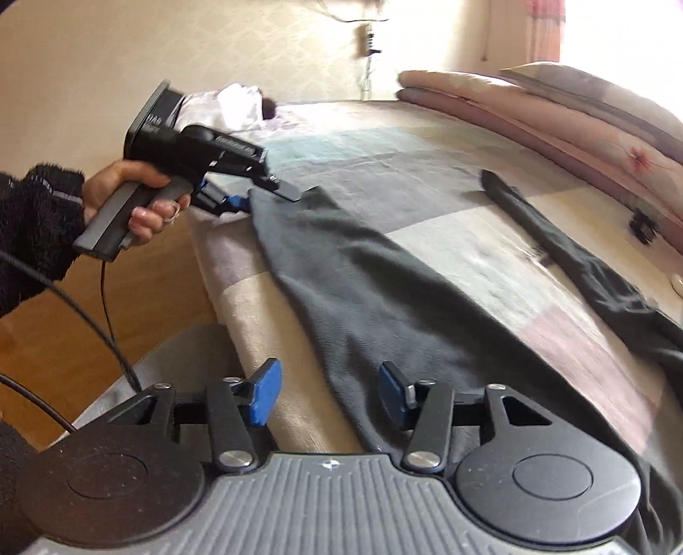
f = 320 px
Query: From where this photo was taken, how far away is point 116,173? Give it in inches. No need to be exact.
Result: The camera is 9 in from point 116,173.
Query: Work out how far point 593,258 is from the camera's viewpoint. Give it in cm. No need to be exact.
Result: 30 cm from the camera.
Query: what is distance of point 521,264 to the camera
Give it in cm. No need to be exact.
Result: That's 32 cm.
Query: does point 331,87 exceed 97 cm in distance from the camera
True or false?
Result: true
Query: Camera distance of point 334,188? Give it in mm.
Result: The depth is 433 mm.
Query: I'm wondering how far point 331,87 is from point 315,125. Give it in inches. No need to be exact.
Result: Looks like 44 in.
